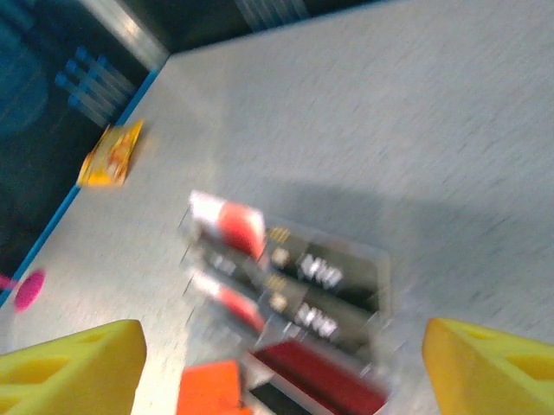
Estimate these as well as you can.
Q1. Is the card holder at (209, 390) to the left or right of the gripper in the image?
A1. left

Q2. Would the credit cards at (286, 277) be too far away for the gripper fingertips to reach if they can move at most 7 inches in a straight line?
A2. nope

Q3. Does the credit cards at (286, 277) need to move down or up in the image so that it reaches the card holder at (209, 390)?
A3. down

